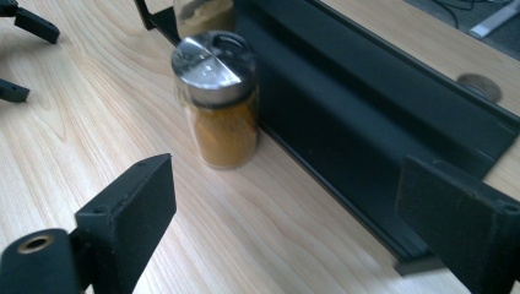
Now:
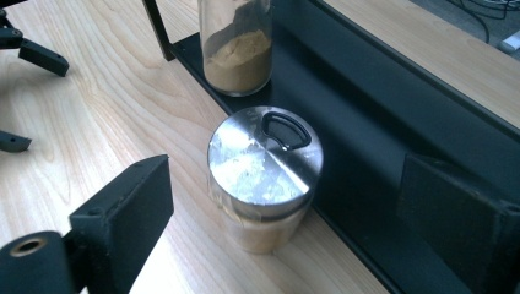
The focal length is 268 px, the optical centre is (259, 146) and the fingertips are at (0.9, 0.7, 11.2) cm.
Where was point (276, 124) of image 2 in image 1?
[224, 43]
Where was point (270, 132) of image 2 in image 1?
[218, 46]
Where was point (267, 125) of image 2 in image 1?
[217, 43]
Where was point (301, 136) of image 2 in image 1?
[240, 47]
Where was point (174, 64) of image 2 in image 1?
[154, 32]
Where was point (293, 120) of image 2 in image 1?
[237, 39]
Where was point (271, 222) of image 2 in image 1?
[221, 108]
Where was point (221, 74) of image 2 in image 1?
[191, 30]
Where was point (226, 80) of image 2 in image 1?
[195, 33]
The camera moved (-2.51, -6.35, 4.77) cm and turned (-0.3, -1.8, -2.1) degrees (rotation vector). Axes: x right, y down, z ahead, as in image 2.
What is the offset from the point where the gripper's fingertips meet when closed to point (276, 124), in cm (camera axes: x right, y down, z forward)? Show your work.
Same point in image 1: (224, 43)
Lens distortion: small
With the camera's turn undone = (224, 43) rotated by (0.3, 1.8, 2.1) degrees = (236, 41)
Shift in y = 41 - 124 = -83 px
Pixels from centre = 41 - 146 = -105 px
Depth = (focal length * move down - pixels from centre * move ahead) / shift = (268 * (-6.35) - (-105) * 4.77) / (-83) = (-1701.8 - (-500.85)) / (-83) = -1200.95 / (-83) = 14.5 cm
Right of the camera = (x - centre x) * depth / focal length = (276 - 259) * 14.5 / 268 = 0.9 cm
Down from the camera = (y - centre y) * depth / focal length = (124 - 146) * 14.5 / 268 = -1.2 cm
From the fingertips = (right, down, depth) - fingertips = (0.9, -1.2, 14.5) - (0.9, 0.7, 11.2) = (0.0, -1.9, 3.3) cm
Between the fingers? no
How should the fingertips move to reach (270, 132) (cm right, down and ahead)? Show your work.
Same point in image 1: (218, 46)
Lens distortion: small
With the camera's turn undone = (218, 46) rotated by (0.3, 1.8, 2.1) degrees = (230, 44)
Shift in y = 44 - 132 = -88 px
Pixels from centre = 44 - 146 = -102 px
Depth = (focal length * move down - pixels from centre * move ahead) / shift = (268 * (-6.35) - (-102) * 4.77) / (-88) = (-1701.8 - (-486.54)) / (-88) = -1215.26 / (-88) = 13.8 cm
Right of the camera = (x - centre x) * depth / focal length = (270 - 259) * 13.8 / 268 = 0.6 cm
Down from the camera = (y - centre y) * depth / focal length = (132 - 146) * 13.8 / 268 = -0.7 cm
From the fingertips = (right, down, depth) - fingertips = (0.6, -0.7, 13.8) - (0.9, 0.7, 11.2) = (-0.3, -1.4, 2.6) cm
Between the fingers? no
